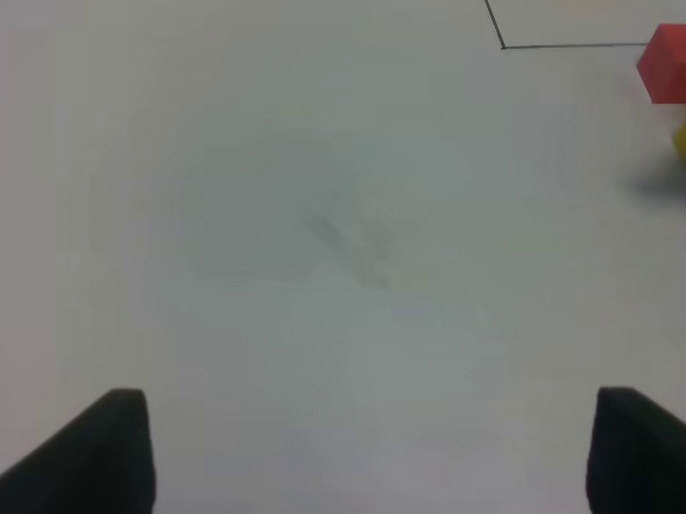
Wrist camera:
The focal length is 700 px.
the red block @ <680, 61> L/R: Right
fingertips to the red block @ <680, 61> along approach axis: 33.5 cm
